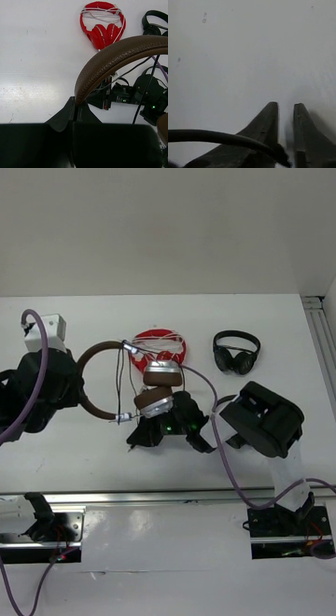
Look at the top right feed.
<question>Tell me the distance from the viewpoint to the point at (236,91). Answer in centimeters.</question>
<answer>About 19.0 centimeters.</answer>
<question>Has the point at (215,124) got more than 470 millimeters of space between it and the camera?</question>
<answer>No.</answer>
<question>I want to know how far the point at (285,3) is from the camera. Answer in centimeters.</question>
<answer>About 17.4 centimeters.</answer>
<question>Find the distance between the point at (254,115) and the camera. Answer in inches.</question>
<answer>About 6.9 inches.</answer>
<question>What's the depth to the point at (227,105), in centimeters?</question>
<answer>About 19.4 centimeters.</answer>
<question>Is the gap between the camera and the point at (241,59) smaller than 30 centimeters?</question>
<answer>Yes.</answer>
